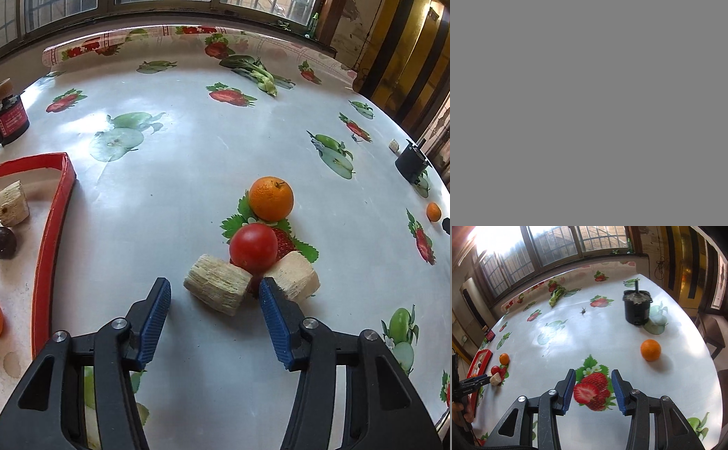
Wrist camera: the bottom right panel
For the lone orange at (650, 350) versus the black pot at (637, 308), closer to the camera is the lone orange.
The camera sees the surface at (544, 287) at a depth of 50.6 centimeters.
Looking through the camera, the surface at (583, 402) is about 13.8 centimeters away.
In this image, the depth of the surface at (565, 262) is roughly 101.1 centimeters.
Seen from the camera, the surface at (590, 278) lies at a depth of 47.9 centimeters.
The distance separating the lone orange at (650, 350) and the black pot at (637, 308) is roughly 9.0 centimeters.
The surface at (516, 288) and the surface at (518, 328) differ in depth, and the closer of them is the surface at (518, 328).
